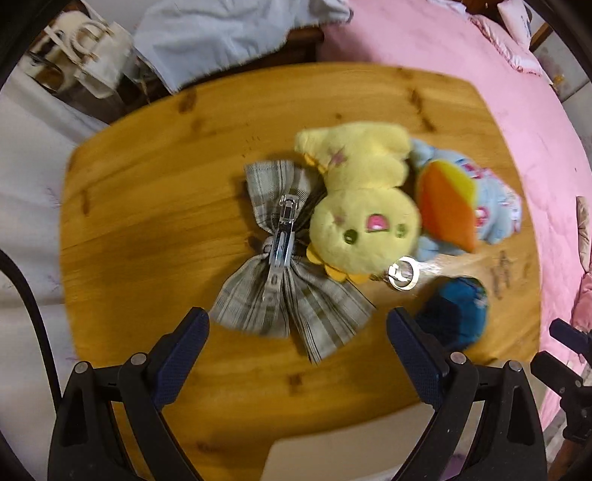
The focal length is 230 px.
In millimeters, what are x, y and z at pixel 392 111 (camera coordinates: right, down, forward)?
(105, -140, 206)

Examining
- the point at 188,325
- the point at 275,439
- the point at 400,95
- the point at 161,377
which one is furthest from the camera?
the point at 400,95

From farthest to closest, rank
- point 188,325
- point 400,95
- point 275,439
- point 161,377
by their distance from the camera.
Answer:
point 400,95
point 275,439
point 188,325
point 161,377

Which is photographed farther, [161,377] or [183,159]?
[183,159]

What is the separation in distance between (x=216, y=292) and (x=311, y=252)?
0.081 meters

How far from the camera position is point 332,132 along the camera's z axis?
5.56 inches

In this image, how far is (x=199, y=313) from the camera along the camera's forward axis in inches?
3.69

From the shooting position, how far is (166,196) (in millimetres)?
179

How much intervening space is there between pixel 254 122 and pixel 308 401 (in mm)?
252

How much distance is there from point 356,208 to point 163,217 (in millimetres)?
156

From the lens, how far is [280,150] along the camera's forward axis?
0.624 feet

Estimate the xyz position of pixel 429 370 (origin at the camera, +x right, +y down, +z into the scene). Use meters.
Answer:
(0.048, 0.047, 0.064)

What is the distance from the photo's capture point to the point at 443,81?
237 millimetres

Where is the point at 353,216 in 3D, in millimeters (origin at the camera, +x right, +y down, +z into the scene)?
(33, -14, 131)

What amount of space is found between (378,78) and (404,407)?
0.360 metres

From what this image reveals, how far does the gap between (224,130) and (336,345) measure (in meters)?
0.208

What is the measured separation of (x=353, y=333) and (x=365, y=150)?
0.428 feet

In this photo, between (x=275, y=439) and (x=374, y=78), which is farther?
(x=374, y=78)

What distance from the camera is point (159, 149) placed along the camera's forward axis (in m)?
0.187

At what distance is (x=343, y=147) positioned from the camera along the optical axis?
136 millimetres

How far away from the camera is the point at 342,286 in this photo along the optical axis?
6.42 inches

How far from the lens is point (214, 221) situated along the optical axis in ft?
0.584

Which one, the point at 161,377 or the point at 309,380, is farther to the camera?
the point at 309,380
